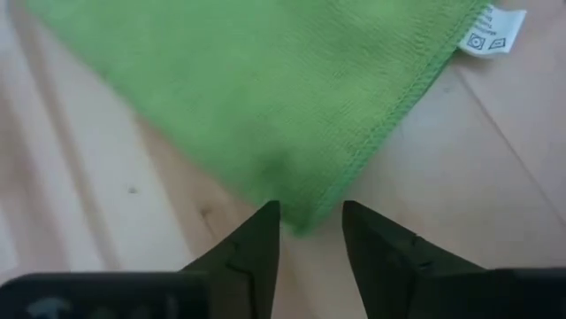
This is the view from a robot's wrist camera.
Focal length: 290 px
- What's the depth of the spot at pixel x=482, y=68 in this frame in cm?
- approximately 11.7 cm
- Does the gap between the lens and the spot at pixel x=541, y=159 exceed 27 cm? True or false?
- false
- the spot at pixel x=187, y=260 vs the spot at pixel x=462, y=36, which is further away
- the spot at pixel x=187, y=260
